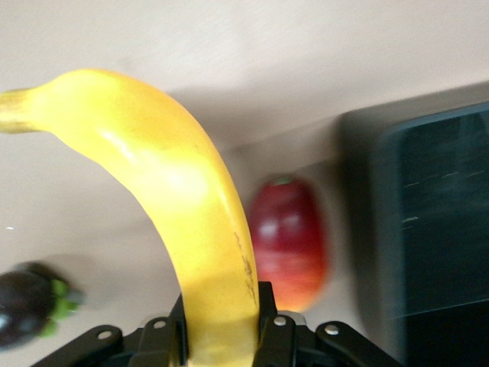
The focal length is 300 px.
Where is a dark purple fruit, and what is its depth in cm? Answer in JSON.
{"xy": [23, 305], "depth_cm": 23.0}
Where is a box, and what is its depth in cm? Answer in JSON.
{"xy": [444, 222], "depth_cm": 26.8}
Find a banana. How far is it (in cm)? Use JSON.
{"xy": [176, 191], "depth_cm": 10.3}
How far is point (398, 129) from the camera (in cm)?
14.1
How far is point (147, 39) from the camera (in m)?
0.206
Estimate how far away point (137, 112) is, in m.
0.102
